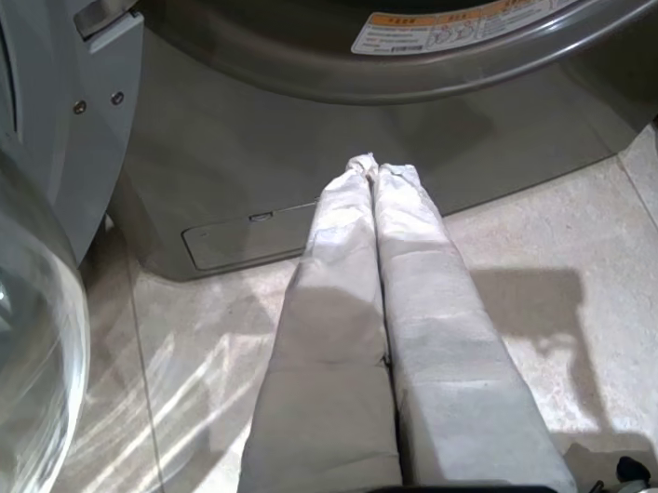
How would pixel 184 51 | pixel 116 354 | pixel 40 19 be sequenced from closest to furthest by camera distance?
pixel 40 19
pixel 184 51
pixel 116 354

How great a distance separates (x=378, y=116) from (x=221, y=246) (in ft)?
0.833

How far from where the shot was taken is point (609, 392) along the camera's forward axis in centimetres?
71.3

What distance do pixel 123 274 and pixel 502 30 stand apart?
51.8cm

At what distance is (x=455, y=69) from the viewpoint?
0.498 m

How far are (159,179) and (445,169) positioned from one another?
1.024ft

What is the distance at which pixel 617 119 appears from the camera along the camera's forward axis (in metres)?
0.695

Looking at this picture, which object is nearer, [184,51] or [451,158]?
[184,51]

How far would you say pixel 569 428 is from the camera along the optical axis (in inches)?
27.36

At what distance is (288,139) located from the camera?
0.516m

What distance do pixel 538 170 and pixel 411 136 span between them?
262 millimetres

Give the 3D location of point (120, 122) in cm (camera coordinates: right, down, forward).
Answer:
(-11.2, -6.7, 31.7)

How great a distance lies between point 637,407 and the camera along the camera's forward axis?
706mm

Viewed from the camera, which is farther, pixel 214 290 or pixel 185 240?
pixel 214 290

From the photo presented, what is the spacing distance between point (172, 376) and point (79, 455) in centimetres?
12.9

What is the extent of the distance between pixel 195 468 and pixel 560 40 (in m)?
0.561

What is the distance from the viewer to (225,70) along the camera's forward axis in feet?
1.349

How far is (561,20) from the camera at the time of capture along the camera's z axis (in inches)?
19.62

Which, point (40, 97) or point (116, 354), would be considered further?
point (116, 354)

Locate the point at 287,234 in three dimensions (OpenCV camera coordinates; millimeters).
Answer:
(-50, -15, 699)

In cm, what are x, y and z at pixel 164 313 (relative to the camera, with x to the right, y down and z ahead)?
(-20.1, 8.0, 73.1)

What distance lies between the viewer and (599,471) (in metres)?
0.677

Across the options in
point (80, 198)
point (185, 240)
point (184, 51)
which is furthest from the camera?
point (185, 240)
